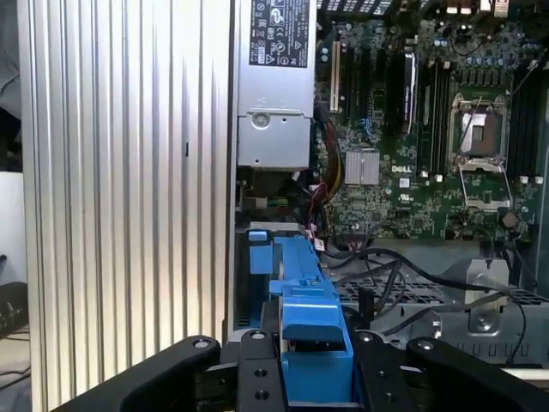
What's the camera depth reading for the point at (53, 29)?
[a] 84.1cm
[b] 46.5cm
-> [b]
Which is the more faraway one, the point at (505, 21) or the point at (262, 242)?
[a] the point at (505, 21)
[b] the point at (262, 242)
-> [a]
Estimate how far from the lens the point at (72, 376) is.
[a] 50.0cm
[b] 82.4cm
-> [a]
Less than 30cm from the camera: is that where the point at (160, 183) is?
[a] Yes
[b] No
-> [b]
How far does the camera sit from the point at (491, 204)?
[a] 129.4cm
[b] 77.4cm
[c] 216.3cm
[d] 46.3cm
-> [d]
